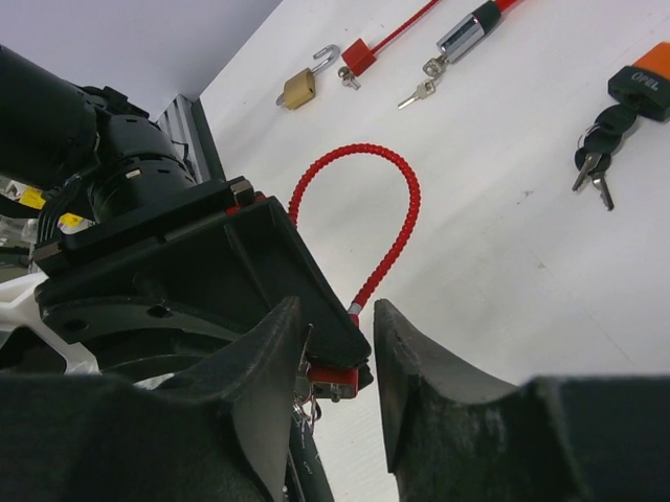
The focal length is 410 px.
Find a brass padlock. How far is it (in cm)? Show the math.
Location: (300, 86)
Edge pixels: (283, 106), (339, 51)
Apparent size = √((339 − 283)² + (106 − 51)²) = 78 px
True size ≈ 10.0 cm
Distance = focal length × true size ÷ apparent size = 410 × 10.0 ÷ 78 = 52.6 cm
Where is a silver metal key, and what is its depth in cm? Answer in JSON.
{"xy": [592, 161], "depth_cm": 28.9}
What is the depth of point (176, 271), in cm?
16.7
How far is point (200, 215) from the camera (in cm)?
18.0
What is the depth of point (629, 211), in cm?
27.3
